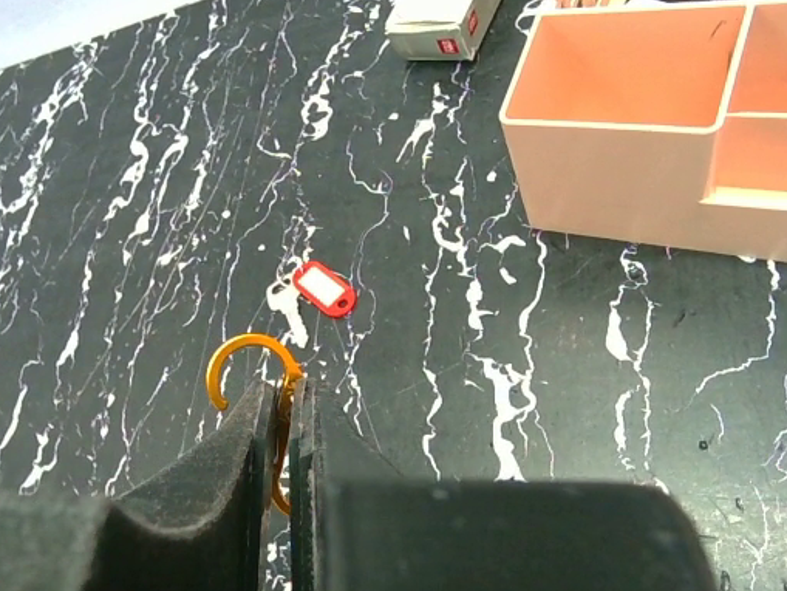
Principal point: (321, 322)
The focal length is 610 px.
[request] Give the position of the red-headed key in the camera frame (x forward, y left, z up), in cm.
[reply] [37.0, -0.4, 1.8]
